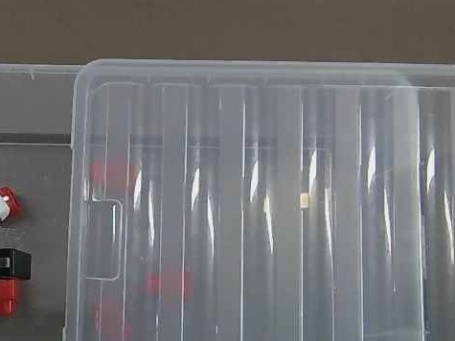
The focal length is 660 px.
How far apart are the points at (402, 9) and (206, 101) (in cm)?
38.4
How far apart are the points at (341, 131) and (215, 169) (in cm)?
14.2
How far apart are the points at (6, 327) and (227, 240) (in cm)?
32.4
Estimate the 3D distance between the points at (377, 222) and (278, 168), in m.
0.118
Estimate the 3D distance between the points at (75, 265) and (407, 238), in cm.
34.6
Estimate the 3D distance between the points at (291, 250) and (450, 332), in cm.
18.0
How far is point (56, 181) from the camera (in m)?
0.872
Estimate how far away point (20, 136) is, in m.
0.878
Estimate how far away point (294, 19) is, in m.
0.890
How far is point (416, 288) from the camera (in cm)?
67.8
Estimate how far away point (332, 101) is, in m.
0.696
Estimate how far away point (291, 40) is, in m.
0.889
